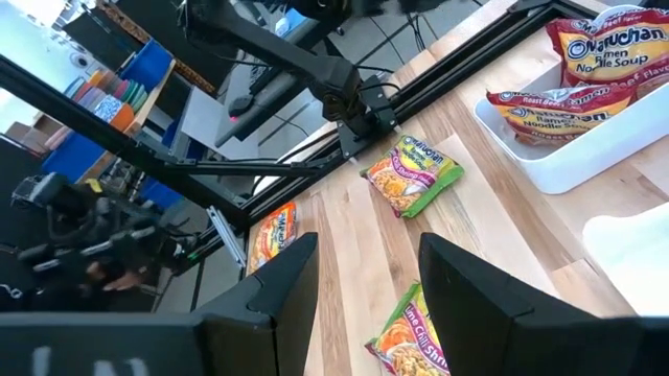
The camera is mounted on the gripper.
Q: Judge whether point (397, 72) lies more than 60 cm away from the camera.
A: Yes.
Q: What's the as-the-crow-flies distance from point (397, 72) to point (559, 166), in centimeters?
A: 46.8 cm.
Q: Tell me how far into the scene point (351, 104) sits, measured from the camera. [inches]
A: 24.5 in.
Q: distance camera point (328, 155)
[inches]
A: 29.5 in.
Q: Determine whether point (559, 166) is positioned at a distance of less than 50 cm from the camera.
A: Yes.
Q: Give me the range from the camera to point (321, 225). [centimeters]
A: 64.5 cm.
